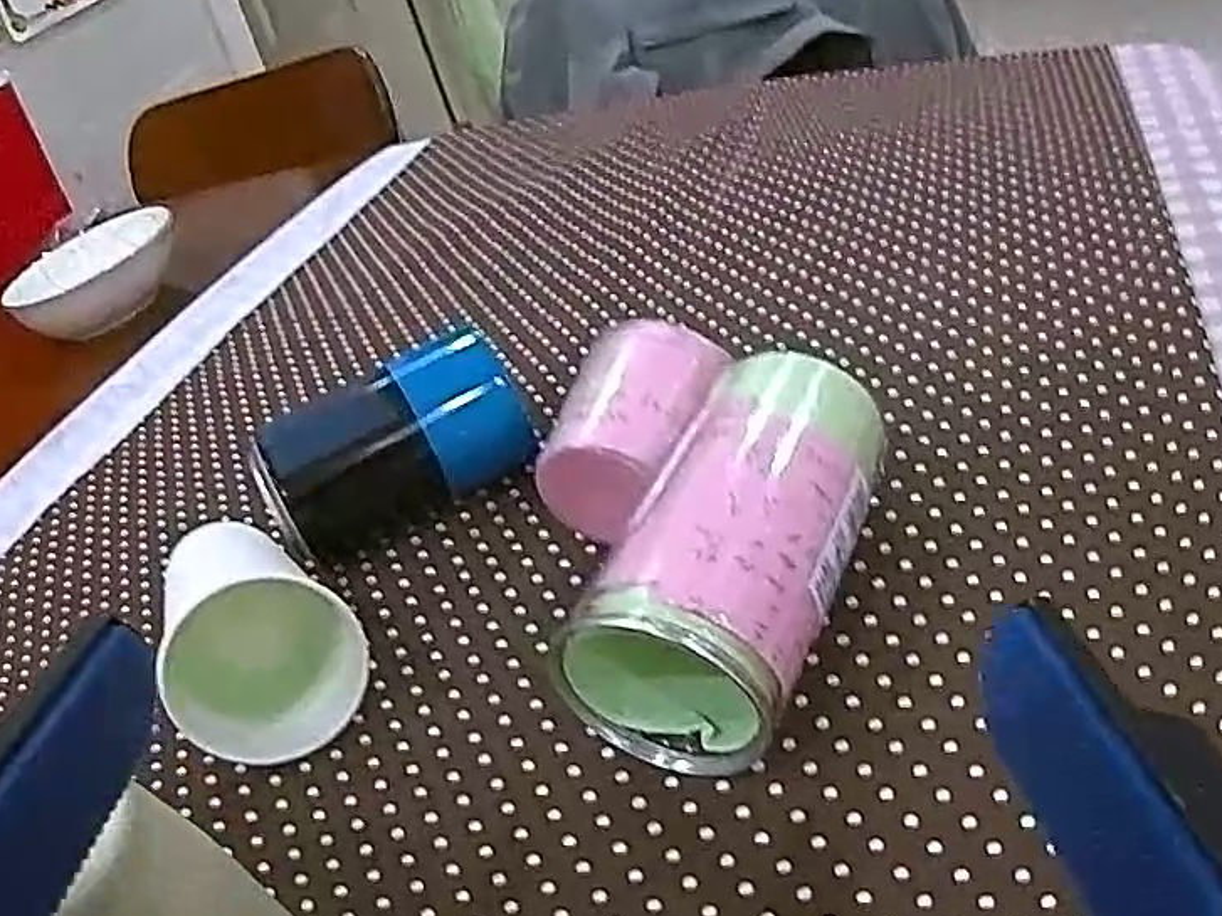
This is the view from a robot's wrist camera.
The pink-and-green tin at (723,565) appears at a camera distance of 28 cm.
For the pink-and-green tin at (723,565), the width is 6 cm.
